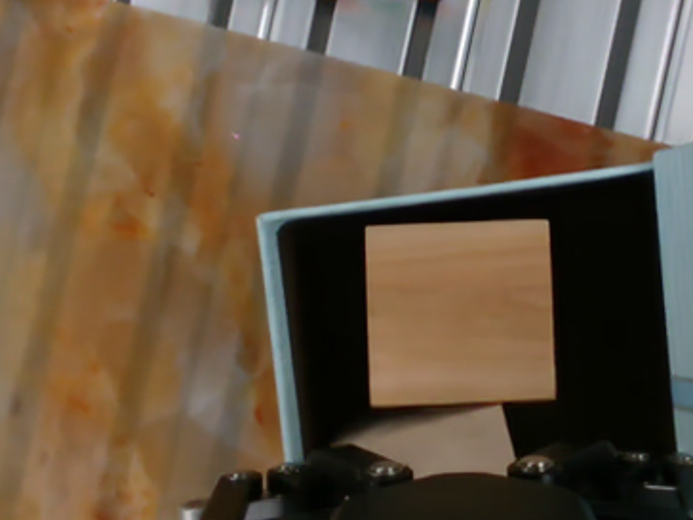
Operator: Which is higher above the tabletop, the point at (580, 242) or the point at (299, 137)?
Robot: It's the point at (580, 242).
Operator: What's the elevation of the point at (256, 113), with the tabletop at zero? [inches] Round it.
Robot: Its height is 0 in.
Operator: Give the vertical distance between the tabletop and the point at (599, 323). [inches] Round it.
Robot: Its height is 2 in.
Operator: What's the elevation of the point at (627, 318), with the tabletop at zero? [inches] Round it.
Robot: It's 2 in up.
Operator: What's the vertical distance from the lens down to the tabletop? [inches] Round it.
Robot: The camera is at 13 in.
